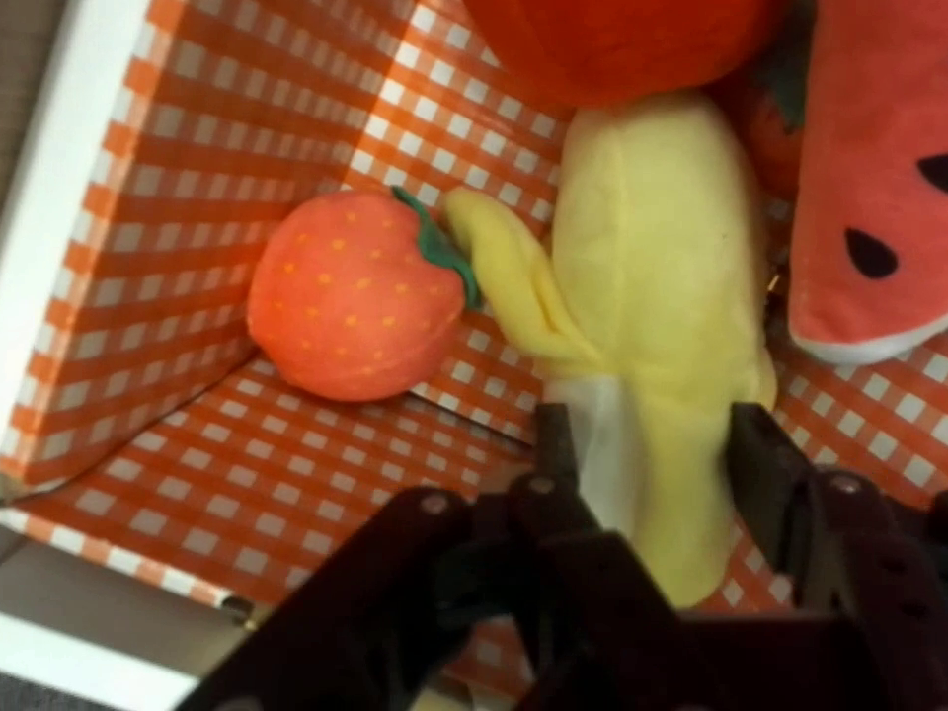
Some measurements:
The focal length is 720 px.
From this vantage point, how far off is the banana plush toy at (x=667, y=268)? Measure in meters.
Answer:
0.166 meters
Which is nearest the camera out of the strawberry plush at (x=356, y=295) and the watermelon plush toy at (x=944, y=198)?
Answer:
the watermelon plush toy
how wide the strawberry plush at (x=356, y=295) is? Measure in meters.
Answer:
0.054 meters
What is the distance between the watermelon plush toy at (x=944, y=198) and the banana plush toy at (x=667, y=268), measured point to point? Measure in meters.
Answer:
0.056 meters
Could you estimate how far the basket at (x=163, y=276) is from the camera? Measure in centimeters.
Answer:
13.8 centimeters
